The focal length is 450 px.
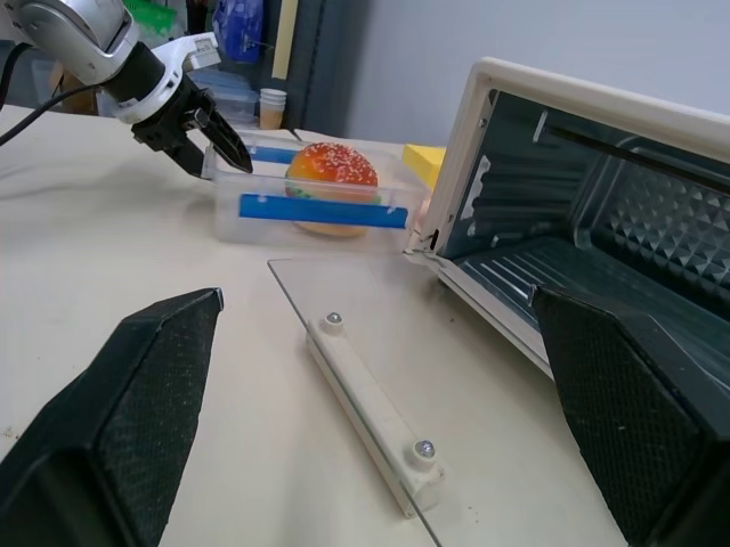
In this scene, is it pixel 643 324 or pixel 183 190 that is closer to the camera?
pixel 643 324

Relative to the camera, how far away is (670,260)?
405mm

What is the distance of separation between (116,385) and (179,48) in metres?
0.385

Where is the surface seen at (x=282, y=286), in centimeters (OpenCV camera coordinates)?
(-6.1, 1.1, 35.8)

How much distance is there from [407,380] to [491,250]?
169mm

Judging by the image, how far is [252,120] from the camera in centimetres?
120.3

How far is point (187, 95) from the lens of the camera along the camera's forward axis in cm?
36.7

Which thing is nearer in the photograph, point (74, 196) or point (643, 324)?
point (643, 324)

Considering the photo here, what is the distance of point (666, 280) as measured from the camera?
1.339 ft

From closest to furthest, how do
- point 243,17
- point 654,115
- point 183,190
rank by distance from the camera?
point 654,115
point 183,190
point 243,17

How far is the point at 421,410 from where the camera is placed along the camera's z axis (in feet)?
0.873

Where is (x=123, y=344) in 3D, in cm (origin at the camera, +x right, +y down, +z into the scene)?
(-3.6, 1.1, 6.8)

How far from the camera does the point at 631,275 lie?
41.2 cm

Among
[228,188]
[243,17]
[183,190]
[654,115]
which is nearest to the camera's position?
[654,115]

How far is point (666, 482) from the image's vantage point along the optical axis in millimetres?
60

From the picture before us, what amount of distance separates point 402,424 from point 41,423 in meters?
0.184

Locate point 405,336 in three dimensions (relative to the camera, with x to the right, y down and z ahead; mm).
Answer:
(34, 47, 330)

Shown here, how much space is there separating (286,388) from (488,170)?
230 mm

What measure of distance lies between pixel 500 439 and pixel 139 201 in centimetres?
38.5

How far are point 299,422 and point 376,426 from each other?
0.152 feet

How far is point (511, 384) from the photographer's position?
0.997 ft

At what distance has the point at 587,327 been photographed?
79 mm

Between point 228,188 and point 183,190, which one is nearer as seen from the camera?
point 228,188
